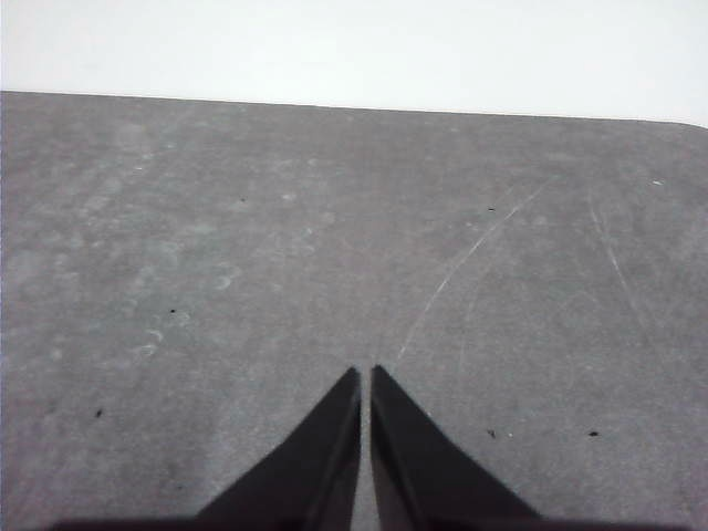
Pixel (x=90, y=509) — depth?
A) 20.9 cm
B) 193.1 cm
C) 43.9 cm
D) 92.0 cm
A) 20.9 cm
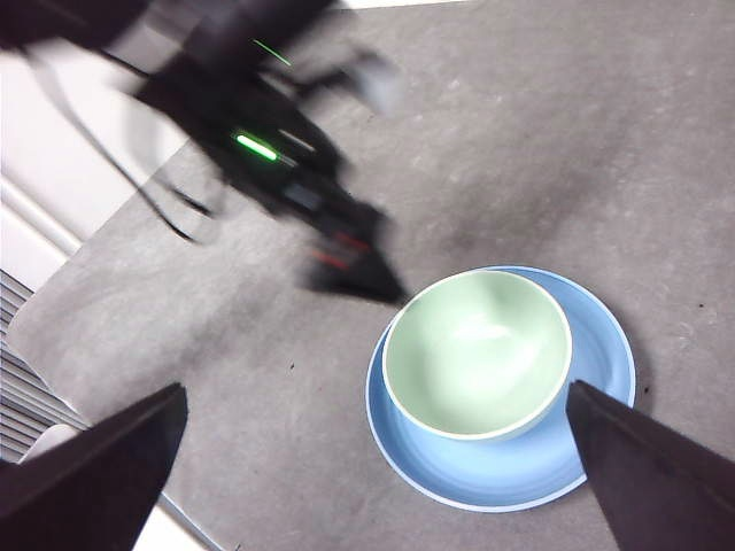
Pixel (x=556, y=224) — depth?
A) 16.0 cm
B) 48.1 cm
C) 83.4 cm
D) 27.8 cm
B) 48.1 cm
